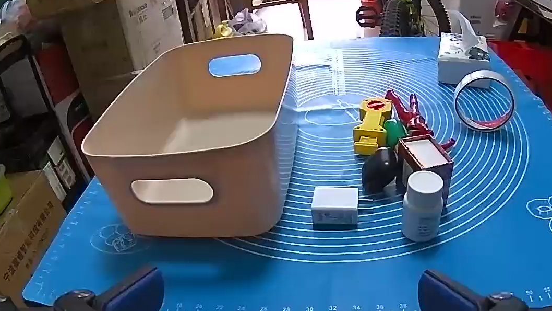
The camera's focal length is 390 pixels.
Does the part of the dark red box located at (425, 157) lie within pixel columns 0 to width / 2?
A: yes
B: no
B
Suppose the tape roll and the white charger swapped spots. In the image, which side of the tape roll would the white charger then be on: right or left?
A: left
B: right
B
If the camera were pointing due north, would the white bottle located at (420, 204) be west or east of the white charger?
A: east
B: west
A
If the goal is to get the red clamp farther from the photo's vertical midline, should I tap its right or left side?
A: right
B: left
B
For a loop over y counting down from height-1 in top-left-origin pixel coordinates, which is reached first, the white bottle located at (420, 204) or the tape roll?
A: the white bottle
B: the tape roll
A
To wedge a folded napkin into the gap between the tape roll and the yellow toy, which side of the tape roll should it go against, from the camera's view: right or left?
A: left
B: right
A
